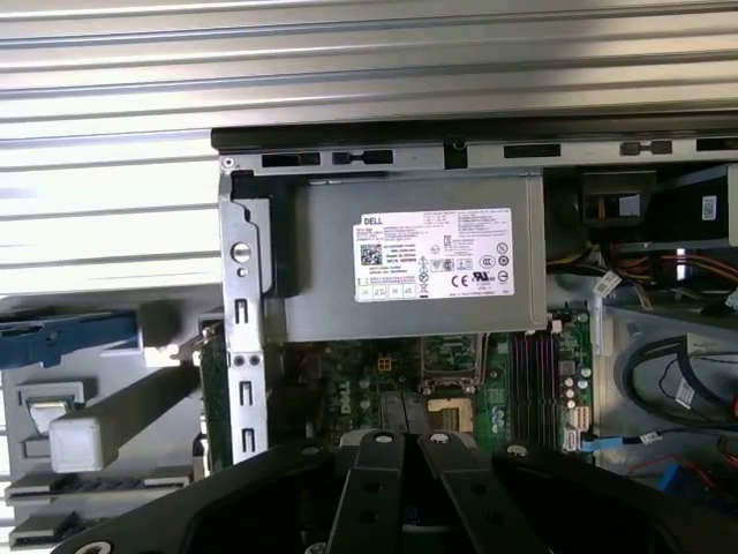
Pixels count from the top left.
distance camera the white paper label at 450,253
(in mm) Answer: approx. 223 mm
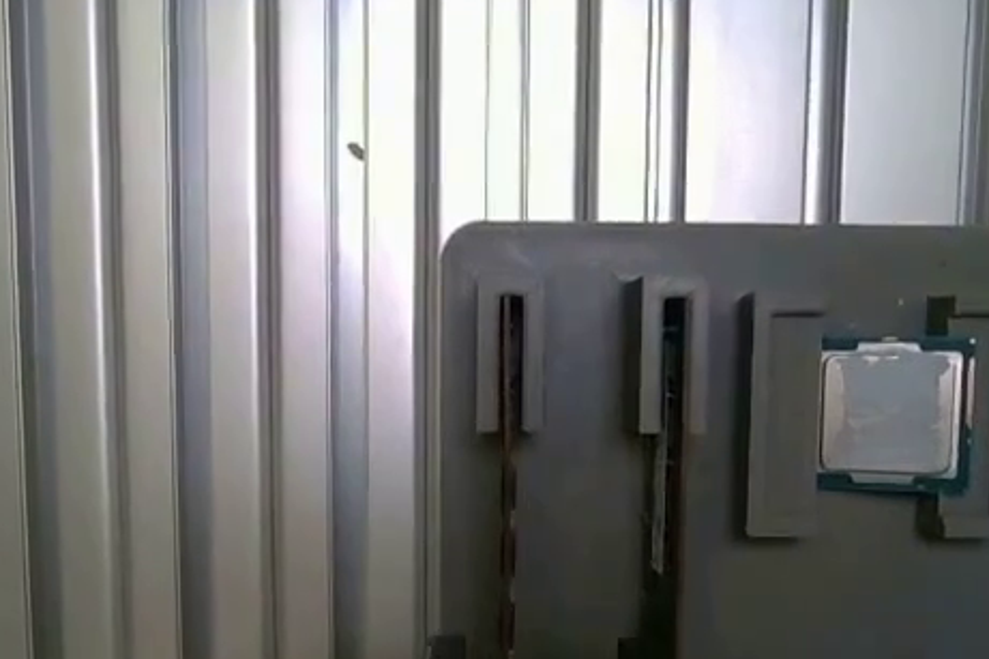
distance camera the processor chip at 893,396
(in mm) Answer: approx. 199 mm
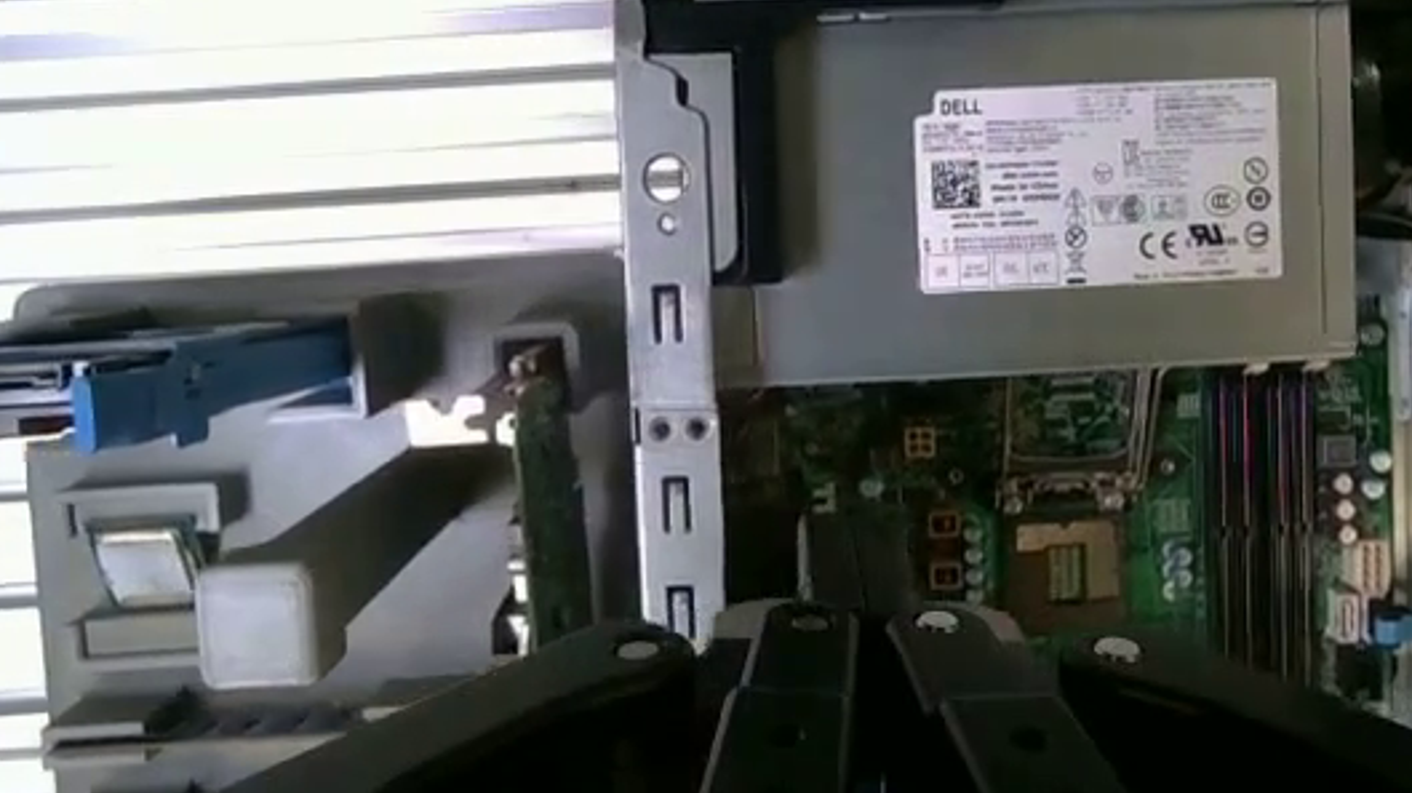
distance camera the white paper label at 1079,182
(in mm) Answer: approx. 223 mm
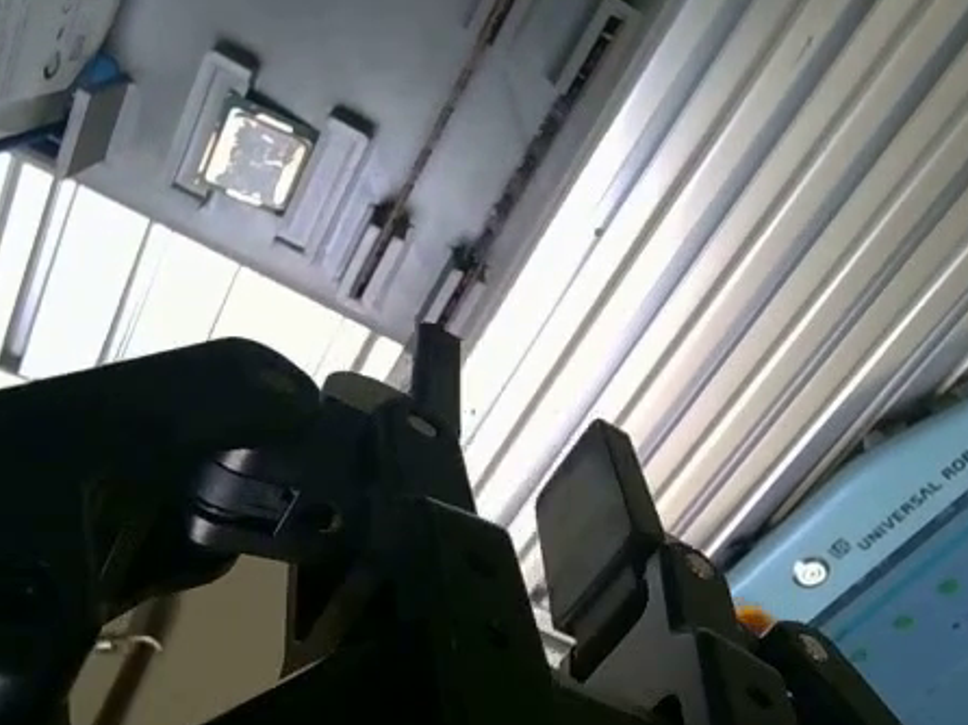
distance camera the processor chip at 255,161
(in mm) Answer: approx. 326 mm
